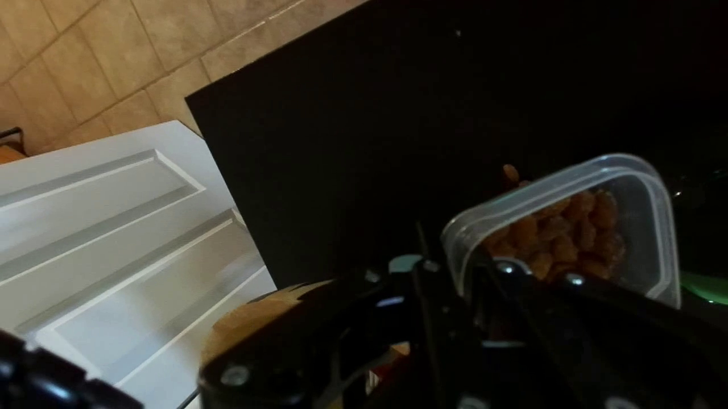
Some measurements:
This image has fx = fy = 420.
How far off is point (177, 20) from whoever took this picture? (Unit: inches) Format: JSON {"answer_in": 53.5}
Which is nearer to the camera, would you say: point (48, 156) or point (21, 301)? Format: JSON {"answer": "point (21, 301)"}
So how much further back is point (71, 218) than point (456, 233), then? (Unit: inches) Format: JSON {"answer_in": 33.5}
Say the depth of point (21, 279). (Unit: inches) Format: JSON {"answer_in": 33.7}
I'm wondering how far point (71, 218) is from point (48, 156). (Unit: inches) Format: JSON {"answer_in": 9.3}
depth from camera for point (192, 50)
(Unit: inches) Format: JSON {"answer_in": 54.4}
